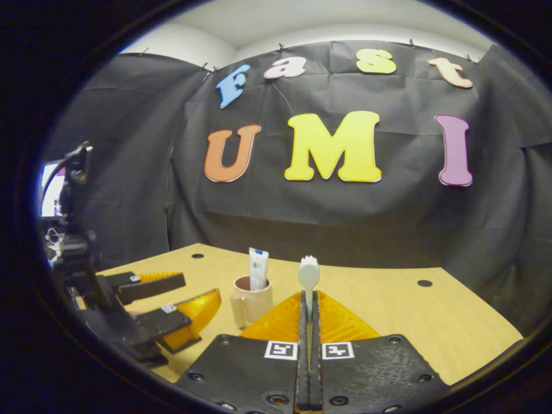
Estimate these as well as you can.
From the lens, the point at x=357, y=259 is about 0.58 meters away.
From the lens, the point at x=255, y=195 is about 0.73 meters away.
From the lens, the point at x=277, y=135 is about 0.71 meters away.
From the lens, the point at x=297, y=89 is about 0.69 meters away.
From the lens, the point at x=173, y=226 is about 0.95 meters away.
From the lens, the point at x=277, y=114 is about 0.72 meters away.
